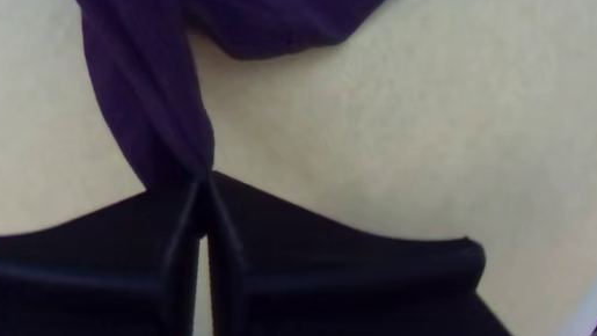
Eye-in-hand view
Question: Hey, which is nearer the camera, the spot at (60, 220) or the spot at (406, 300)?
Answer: The spot at (406, 300).

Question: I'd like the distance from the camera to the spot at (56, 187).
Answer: 17.5 centimetres.

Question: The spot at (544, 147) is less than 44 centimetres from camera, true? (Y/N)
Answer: Y.

